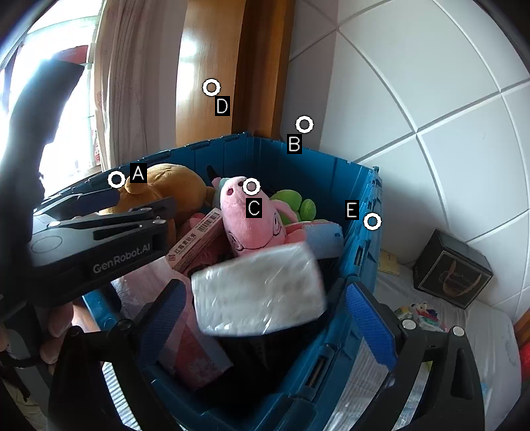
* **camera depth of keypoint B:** 23.8in
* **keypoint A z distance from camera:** 11.0in
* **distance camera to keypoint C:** 7.7in
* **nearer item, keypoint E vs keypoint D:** Keypoint E
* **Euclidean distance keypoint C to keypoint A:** 10.3in
